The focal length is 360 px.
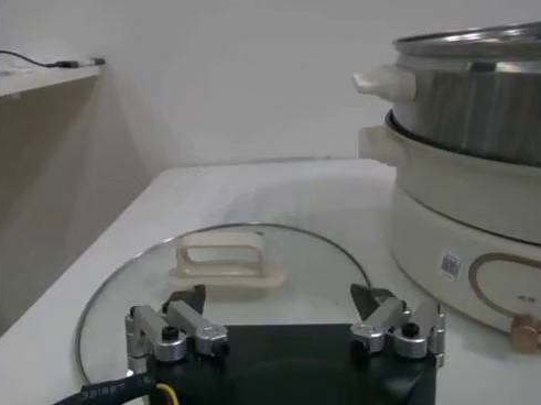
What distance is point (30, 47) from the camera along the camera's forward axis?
2.179 feet

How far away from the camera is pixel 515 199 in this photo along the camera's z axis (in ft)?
0.802

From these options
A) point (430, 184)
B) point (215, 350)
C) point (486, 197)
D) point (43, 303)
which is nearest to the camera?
point (215, 350)

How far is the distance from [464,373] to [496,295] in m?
0.063

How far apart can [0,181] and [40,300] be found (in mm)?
543

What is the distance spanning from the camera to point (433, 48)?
261 millimetres

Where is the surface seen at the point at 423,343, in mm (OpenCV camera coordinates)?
(64, 59, 152)

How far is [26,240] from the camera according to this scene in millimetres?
831

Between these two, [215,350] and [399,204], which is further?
[399,204]

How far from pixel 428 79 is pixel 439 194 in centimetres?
8.9

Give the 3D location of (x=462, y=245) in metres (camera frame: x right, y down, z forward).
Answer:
(0.149, 0.034, 0.285)

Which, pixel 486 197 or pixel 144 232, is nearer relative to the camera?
pixel 486 197

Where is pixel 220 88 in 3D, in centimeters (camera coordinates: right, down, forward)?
(-9.2, -21.1, 67.0)

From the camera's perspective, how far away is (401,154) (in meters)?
0.322

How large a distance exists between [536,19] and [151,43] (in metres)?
0.635

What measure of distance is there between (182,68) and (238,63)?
0.344 feet

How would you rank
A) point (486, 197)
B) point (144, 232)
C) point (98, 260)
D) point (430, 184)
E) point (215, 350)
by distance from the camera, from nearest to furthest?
point (215, 350), point (486, 197), point (430, 184), point (98, 260), point (144, 232)

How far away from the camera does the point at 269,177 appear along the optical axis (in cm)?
64.4

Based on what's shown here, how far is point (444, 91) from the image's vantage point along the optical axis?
0.262 metres

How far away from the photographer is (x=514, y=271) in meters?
0.260

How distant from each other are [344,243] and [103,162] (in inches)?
21.58

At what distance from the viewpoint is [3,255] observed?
2.802 feet

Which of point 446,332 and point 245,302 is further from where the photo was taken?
point 245,302
